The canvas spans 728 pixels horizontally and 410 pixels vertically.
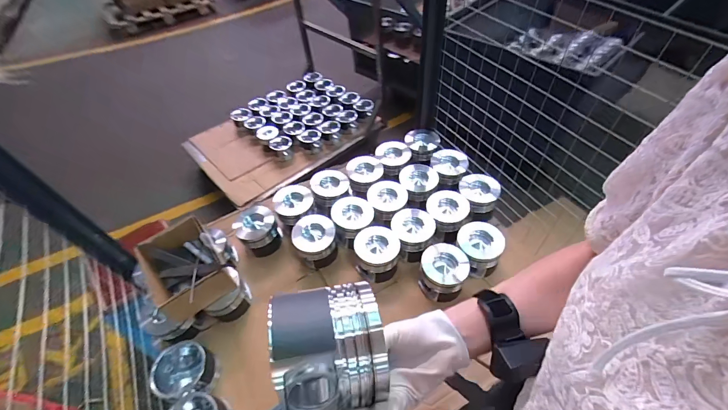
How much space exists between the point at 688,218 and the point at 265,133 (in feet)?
6.264

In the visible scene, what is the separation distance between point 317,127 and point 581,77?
151.7cm

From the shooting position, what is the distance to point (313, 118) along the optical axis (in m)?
2.032

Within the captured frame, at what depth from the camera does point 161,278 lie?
2.654 feet

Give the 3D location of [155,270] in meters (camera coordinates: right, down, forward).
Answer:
(-0.488, 0.152, 0.791)

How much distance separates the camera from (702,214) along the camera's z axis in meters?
0.203

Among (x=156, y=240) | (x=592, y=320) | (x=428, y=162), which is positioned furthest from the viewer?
(x=428, y=162)

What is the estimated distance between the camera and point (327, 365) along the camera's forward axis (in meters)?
0.282

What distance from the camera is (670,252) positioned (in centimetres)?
20.1

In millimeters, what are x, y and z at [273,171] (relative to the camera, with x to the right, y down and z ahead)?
(-493, -185, 1847)

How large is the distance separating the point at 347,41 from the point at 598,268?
6.303ft

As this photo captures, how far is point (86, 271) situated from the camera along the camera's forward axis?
757 mm

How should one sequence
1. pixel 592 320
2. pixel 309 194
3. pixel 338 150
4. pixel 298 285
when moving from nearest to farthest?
1. pixel 592 320
2. pixel 298 285
3. pixel 309 194
4. pixel 338 150

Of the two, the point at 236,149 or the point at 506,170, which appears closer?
the point at 506,170

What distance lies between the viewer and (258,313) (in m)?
0.885

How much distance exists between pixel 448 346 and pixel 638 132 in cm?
51.3

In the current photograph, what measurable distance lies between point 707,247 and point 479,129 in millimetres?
814

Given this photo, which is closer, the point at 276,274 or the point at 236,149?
the point at 276,274

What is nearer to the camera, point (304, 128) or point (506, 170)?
point (506, 170)

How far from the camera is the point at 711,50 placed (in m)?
0.456

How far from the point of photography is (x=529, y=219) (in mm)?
886

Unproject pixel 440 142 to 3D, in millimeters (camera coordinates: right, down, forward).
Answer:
(248, -203, 1100)

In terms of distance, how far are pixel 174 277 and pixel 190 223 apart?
0.132 metres
